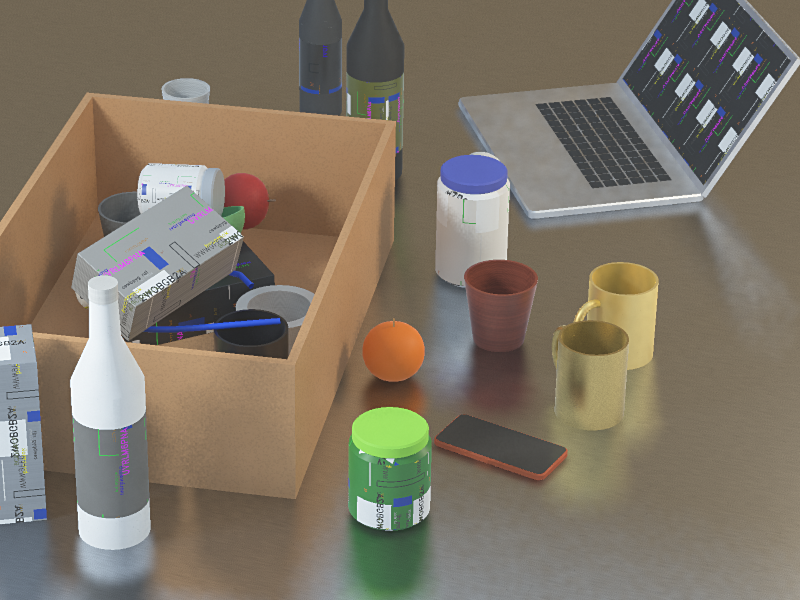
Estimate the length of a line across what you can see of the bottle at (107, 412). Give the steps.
Real span ≈ 7.5 cm
Edges: (72, 414), (145, 410)
Apparent span = √((145 − 72)² + (414 − 410)²) = 73 px
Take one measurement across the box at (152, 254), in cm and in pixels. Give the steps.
Real span ≈ 11.0 cm
Edges: (130, 221), (184, 302)
Apparent span = √((184 − 130)² + (302 − 221)²) = 97 px
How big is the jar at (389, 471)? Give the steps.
Real span ≈ 13.1 cm
Edges: (388, 530), (391, 407)
Apparent span = √((391 − 388)² + (530 − 407)²) = 123 px
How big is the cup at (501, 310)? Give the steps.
Real span ≈ 11.2 cm
Edges: (501, 260), (501, 351)
Apparent span = 351 − 260 = 91 px
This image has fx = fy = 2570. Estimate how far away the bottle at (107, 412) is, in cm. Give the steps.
Depth = focal length × real span / apparent span = 2570 × 7.5 / 73 = 264.0 cm
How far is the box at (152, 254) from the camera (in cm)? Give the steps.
Depth = focal length × real span / apparent span = 2570 × 11.0 / 97 = 291.4 cm
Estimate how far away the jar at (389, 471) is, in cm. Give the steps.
Depth = focal length × real span / apparent span = 2570 × 13.1 / 123 = 273.7 cm
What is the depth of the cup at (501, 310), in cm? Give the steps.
Depth = focal length × real span / apparent span = 2570 × 11.2 / 91 = 316.3 cm
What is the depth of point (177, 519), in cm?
275.7
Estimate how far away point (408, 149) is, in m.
3.534
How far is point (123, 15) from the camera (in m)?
3.914
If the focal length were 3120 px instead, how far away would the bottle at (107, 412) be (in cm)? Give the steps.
Depth = focal length × real span / apparent span = 3120 × 7.5 / 73 = 320.5 cm
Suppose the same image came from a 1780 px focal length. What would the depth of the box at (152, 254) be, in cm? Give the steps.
Depth = focal length × real span / apparent span = 1780 × 11.0 / 97 = 201.9 cm
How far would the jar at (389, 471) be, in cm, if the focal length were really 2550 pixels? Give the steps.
Depth = focal length × real span / apparent span = 2550 × 13.1 / 123 = 271.6 cm
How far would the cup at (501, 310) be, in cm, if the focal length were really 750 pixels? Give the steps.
Depth = focal length × real span / apparent span = 750 × 11.2 / 91 = 92.3 cm
